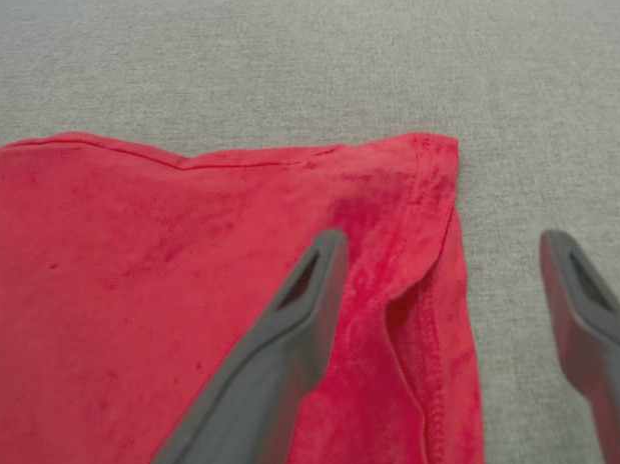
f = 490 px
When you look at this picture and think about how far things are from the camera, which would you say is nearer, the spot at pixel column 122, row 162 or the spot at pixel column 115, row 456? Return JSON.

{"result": "spot at pixel column 115, row 456"}

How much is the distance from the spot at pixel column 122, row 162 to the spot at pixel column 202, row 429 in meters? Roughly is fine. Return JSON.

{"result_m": 0.15}

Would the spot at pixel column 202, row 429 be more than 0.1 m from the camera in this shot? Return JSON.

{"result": false}

